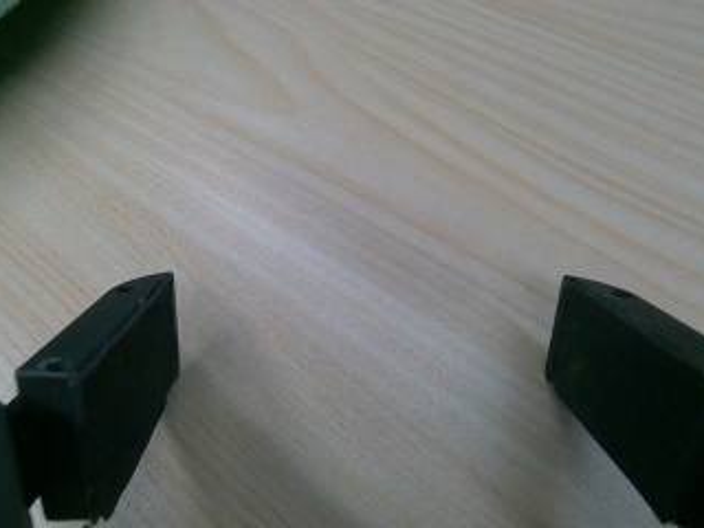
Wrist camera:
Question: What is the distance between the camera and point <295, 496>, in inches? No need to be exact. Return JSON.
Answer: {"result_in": 4}

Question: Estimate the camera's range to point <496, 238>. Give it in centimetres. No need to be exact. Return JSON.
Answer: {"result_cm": 12}

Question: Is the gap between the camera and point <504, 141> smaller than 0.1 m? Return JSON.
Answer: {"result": false}

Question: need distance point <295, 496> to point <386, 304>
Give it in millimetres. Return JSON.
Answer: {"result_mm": 45}

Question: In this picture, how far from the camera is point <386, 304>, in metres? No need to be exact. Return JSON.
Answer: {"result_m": 0.11}

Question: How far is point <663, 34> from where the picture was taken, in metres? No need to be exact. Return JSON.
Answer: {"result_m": 0.17}

